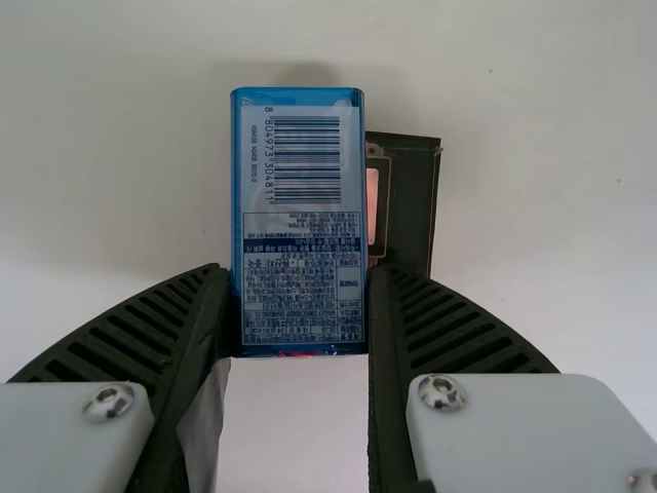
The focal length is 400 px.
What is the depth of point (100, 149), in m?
0.134
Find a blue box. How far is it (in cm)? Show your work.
Position in the image: (305, 231)
Edge pixels: (299, 87), (299, 353)
Span in pixels = 353 - 87 = 266 px
Real span ≈ 7.7 cm
Depth = focal length · real span / span in pixels = 400 · 7.7 / 266 = 11.6 cm
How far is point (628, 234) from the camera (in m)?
0.152
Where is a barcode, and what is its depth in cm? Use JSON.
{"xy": [306, 158], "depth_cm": 11.5}
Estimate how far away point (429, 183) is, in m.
0.144
